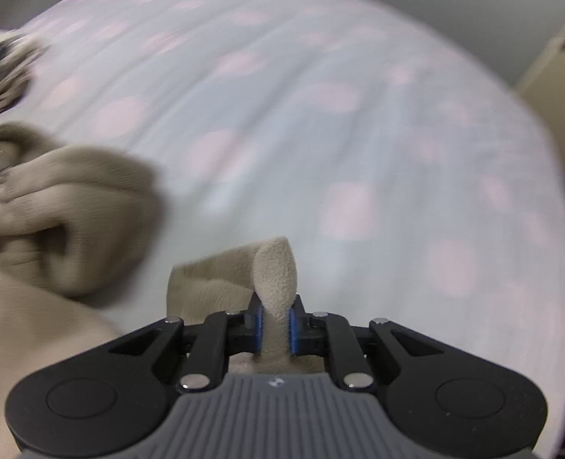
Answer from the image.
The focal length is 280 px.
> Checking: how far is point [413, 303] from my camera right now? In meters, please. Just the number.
0.276
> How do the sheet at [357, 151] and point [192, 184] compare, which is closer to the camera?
point [192, 184]
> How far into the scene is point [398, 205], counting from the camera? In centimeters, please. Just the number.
33.0
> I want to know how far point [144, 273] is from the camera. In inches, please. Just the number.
8.4
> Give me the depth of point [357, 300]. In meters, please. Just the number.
0.260
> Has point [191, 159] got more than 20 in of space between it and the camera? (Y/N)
N
